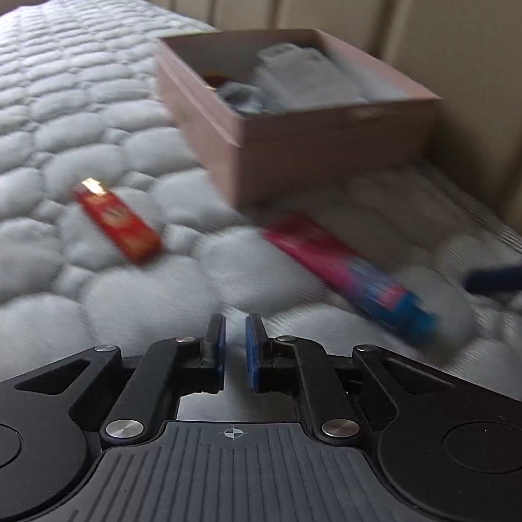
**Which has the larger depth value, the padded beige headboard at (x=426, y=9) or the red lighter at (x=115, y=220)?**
The padded beige headboard.

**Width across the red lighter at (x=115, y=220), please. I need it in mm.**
24 mm.

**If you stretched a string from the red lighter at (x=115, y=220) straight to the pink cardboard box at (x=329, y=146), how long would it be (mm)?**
156 mm.

